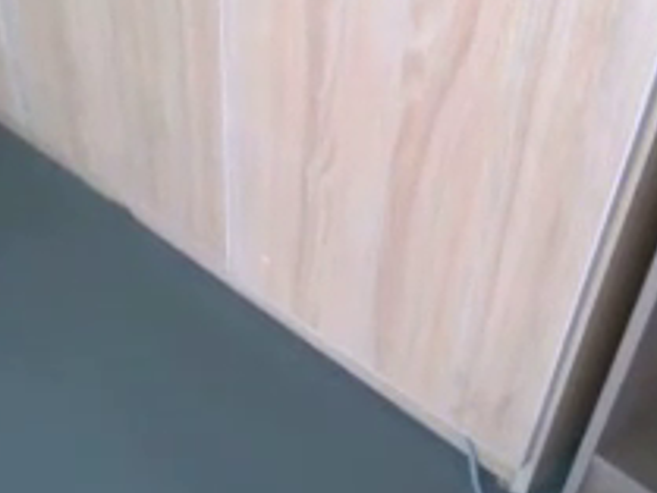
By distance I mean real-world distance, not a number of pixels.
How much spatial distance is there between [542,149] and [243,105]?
0.32m

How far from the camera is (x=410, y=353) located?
1.05 metres

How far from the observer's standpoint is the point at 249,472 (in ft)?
3.52

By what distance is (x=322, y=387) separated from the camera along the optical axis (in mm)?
1150

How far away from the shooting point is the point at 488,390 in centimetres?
100.7

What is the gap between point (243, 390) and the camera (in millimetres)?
1137

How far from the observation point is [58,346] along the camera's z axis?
3.789 feet

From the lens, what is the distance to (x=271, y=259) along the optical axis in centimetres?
111.5

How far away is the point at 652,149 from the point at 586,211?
7.8 centimetres

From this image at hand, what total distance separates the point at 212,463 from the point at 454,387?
0.865 ft

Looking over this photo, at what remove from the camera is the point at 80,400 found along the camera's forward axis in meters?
1.11

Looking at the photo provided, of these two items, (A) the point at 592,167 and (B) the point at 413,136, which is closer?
(A) the point at 592,167

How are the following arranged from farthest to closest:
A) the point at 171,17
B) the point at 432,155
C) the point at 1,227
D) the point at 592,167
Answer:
1. the point at 1,227
2. the point at 171,17
3. the point at 432,155
4. the point at 592,167

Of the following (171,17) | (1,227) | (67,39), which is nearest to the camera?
(171,17)

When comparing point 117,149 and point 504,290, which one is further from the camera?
point 117,149

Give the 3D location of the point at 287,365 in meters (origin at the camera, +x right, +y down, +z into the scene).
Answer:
(-0.047, 0.135, 1.165)

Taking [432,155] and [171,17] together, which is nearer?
[432,155]

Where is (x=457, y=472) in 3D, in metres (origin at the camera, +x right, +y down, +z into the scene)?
(0.135, 0.240, 1.099)

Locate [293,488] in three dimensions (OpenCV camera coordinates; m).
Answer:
(-0.037, 0.251, 1.066)

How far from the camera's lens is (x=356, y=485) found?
1.08 meters

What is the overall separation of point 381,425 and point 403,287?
0.20m

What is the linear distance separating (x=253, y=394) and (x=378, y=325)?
0.573ft
